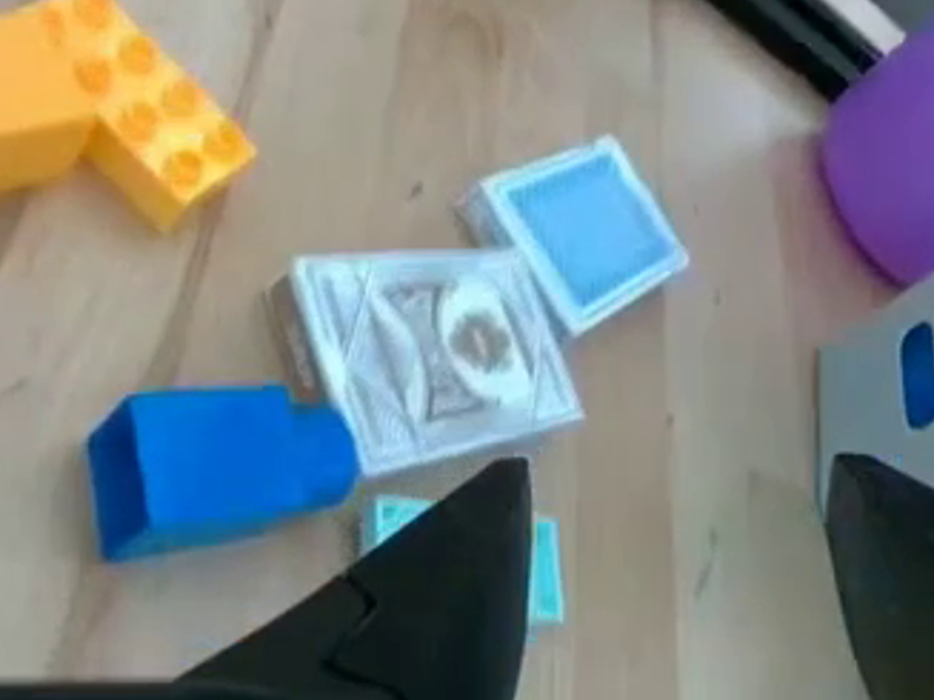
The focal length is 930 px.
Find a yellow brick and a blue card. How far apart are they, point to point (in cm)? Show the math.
Yellow brick: pixel (15, 101), depth ≈ 21.3 cm
Blue card: pixel (584, 235), depth ≈ 35.5 cm
Offset across the image ≈ 13.2 cm
Depth offset = 35.5 - 21.3 = 14.2 cm
Straight-line distance = √(offset across the image² + depth offset²) = √(13.2² + 14.2²) = 19.4 cm
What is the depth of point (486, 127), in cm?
37.2
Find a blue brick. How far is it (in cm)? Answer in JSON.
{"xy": [218, 458], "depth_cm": 21.1}
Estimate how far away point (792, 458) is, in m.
0.42
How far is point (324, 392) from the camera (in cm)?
25.4
